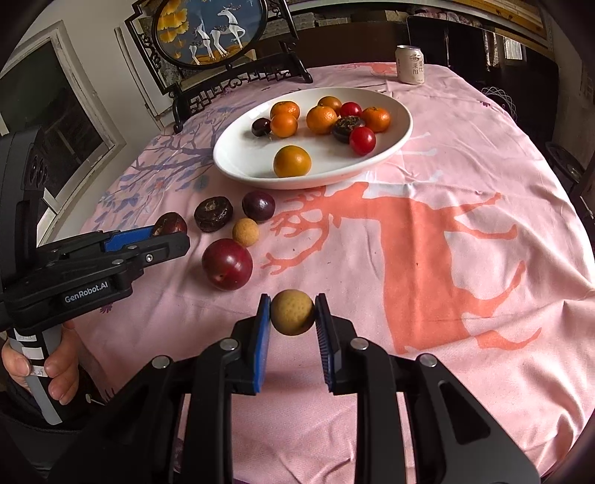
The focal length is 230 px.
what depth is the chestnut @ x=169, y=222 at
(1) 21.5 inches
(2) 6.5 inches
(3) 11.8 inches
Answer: (2)
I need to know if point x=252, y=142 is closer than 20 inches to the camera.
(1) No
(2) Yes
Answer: (2)
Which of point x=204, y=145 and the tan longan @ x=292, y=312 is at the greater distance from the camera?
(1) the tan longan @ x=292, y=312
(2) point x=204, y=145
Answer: (2)
